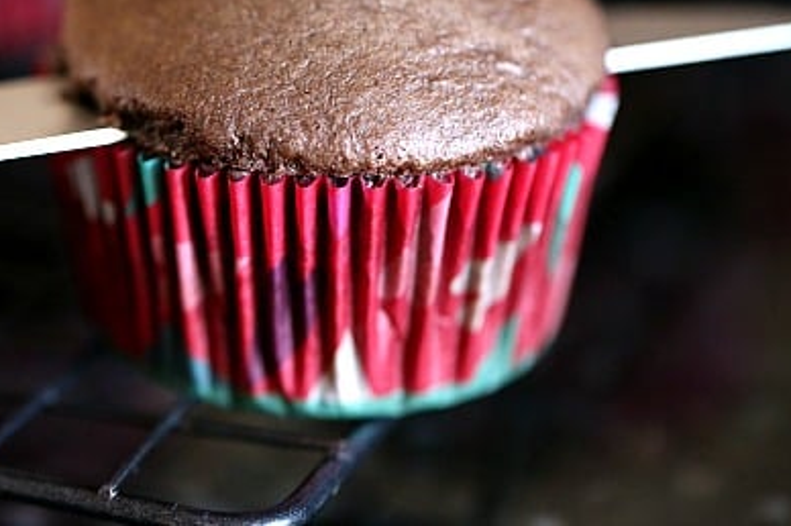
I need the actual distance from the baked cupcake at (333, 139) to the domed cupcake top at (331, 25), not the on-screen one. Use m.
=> 0.016 m
